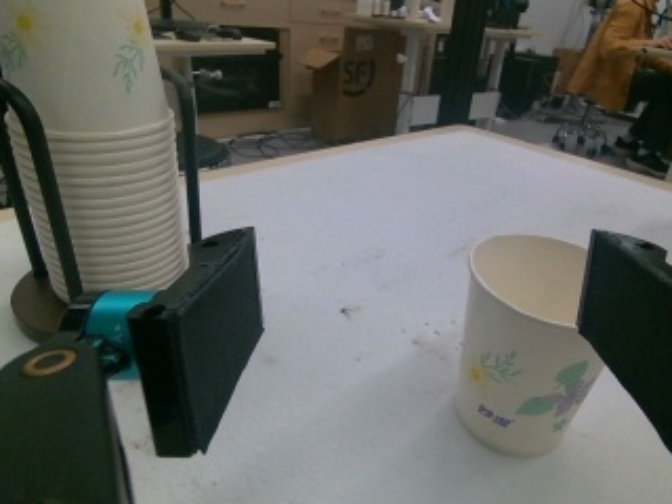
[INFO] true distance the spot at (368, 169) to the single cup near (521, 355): 38 centimetres
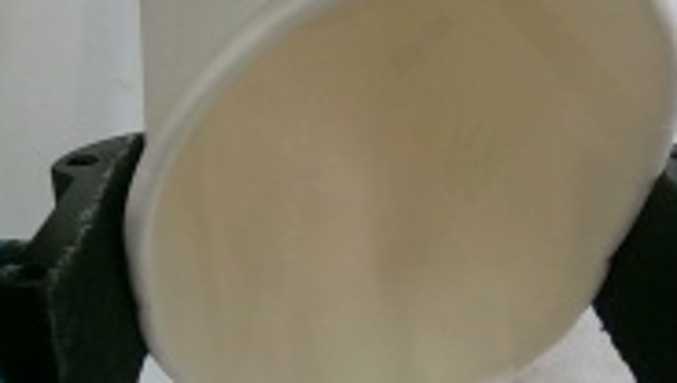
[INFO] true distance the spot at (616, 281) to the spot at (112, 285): 6 centimetres
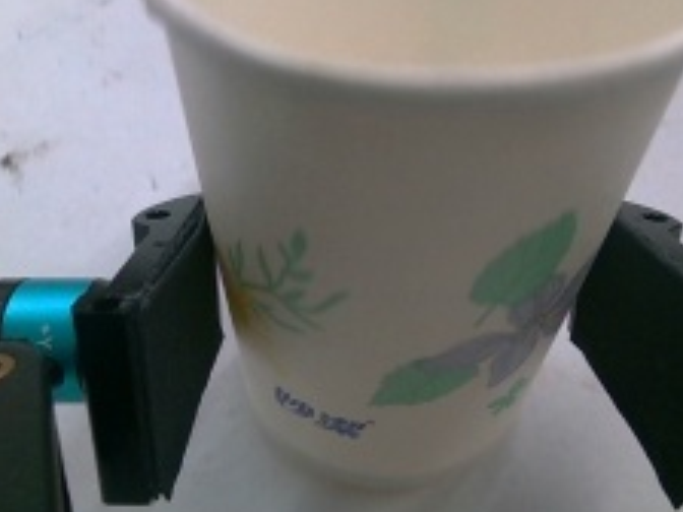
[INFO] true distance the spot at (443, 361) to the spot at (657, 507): 7 centimetres
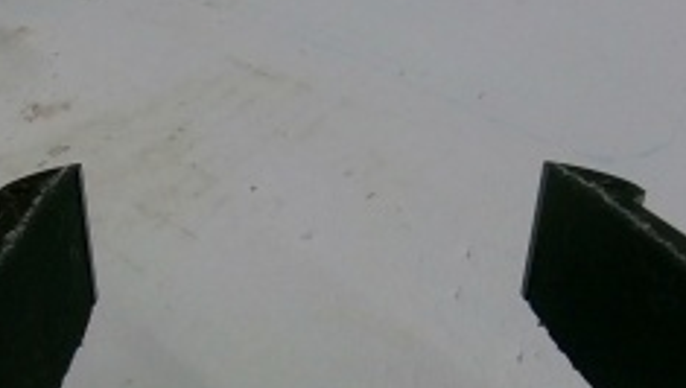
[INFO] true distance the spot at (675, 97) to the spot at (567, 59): 5 centimetres
